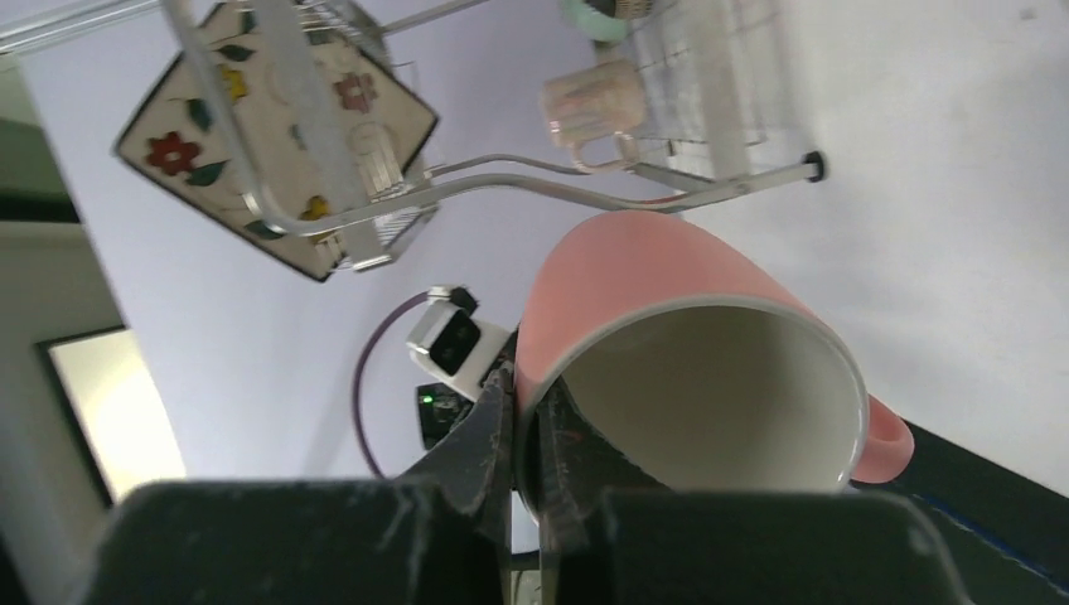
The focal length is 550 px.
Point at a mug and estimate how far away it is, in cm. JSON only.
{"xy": [591, 100], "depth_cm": 65.5}
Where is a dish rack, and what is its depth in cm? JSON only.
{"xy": [696, 53], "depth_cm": 38.9}
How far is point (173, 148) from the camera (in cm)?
48.1
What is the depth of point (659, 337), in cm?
18.7
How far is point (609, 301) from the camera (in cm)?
11.7
